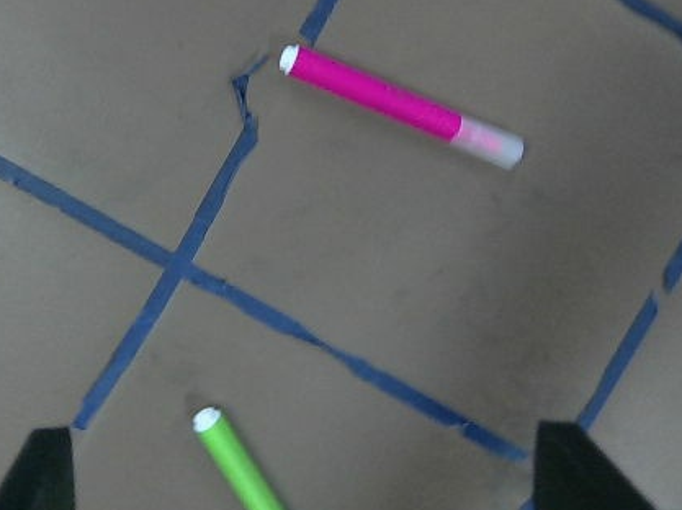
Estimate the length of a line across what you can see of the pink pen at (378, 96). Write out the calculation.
True span: about 13.5 cm
Endpoints: (280, 54), (521, 157)
Span in the image = sqrt((521 - 280)^2 + (157 - 54)^2) = 262 px
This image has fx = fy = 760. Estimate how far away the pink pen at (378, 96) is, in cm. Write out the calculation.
Distance = focal length * true span / span in the image = 760 * 13.5 / 262 = 39.2 cm
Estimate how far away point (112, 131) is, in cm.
37.6
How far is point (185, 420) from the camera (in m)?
0.389
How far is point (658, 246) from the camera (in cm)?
39.8
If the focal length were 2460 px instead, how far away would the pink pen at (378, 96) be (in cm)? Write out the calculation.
Distance = focal length * true span / span in the image = 2460 * 13.5 / 262 = 126.8 cm
